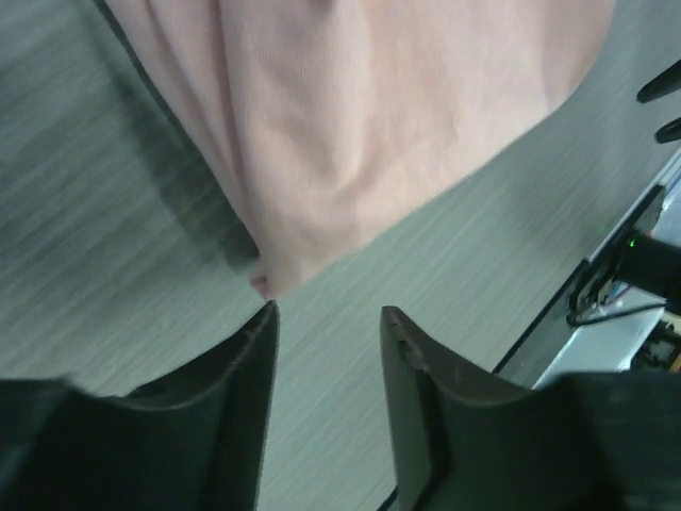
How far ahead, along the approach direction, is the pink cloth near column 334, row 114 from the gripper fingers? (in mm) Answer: 39
